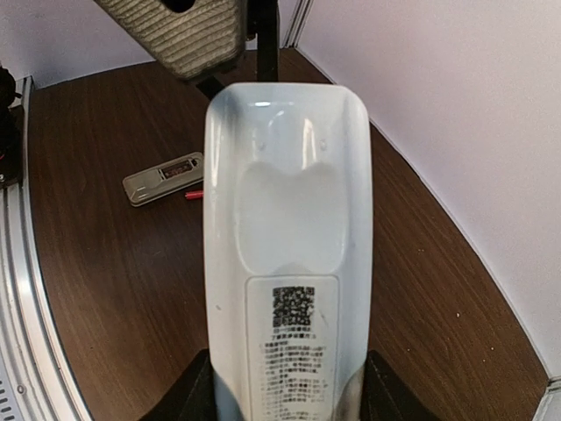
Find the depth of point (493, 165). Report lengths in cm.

~48.7 centimetres

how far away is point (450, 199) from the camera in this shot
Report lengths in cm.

~58.8 centimetres

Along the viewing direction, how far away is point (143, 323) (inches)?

~12.1 inches

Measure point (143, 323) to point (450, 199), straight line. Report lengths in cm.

~62.4 centimetres

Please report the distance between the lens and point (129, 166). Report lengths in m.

~0.416 metres

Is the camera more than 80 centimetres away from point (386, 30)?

no

